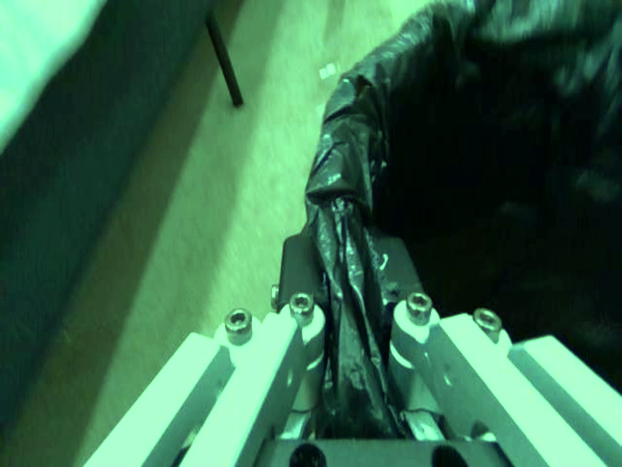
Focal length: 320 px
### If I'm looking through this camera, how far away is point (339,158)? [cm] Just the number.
11.2

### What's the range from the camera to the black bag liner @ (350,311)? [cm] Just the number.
8.8

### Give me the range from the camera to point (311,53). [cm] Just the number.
85.6

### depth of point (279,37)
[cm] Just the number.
94.1

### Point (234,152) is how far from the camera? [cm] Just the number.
71.3

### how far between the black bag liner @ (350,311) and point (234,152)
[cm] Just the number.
66.7

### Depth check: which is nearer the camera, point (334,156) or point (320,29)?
point (334,156)

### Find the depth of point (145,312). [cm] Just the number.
54.8

